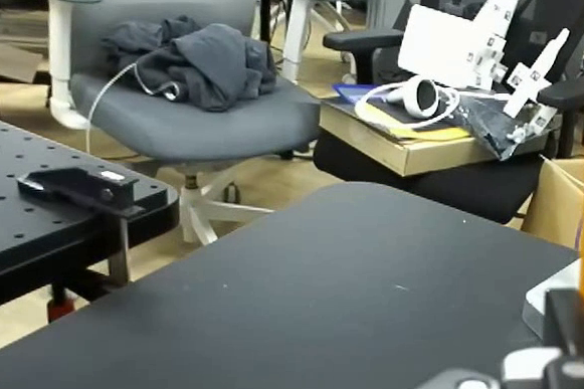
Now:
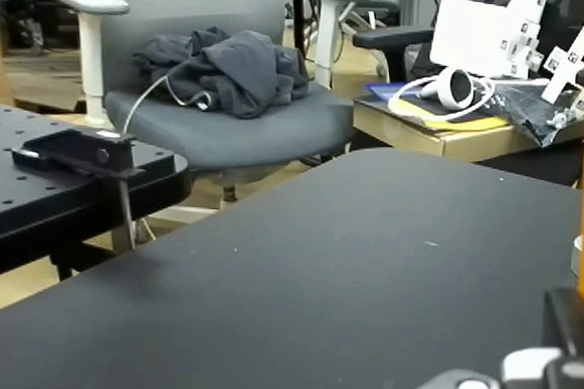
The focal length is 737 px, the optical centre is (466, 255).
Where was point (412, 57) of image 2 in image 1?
[380, 60]
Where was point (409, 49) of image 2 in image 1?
[377, 52]
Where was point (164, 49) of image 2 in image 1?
[133, 36]
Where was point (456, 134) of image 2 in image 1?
[420, 143]
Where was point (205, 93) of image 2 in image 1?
[173, 84]
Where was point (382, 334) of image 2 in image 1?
[357, 376]
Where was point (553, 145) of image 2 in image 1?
[511, 158]
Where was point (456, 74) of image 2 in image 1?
[423, 83]
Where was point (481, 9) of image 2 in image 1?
[450, 21]
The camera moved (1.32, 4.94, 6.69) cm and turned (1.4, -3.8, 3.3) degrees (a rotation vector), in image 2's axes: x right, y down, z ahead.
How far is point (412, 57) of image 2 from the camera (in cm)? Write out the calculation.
Match in image 1: (380, 60)
Lens distortion: small
Corrected for the turn = (380, 60) rotated by (-1.4, 3.8, -3.3) degrees = (419, 84)
Parallax in y = 84 - 57 = 27 px
Pixels from centre = 84 - 255 = -171 px
Depth = (focal length * move down - pixels from centre * move ahead) / parallax = (737 * 4.94 - (-171) * 6.69) / 27 = (3640.78 - (-1143.99)) / 27 = 4784.77 / 27 = 177.2 cm
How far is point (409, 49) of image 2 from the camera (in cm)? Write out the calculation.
Match in image 1: (377, 52)
Lens distortion: small
Corrected for the turn = (377, 52) rotated by (-1.4, 3.8, -3.3) degrees = (416, 76)
Parallax in y = 76 - 49 = 27 px
Pixels from centre = 76 - 255 = -179 px
Depth = (focal length * move down - pixels from centre * move ahead) / parallax = (737 * 4.94 - (-179) * 6.69) / 27 = (3640.78 - (-1197.51)) / 27 = 4838.29 / 27 = 179.2 cm
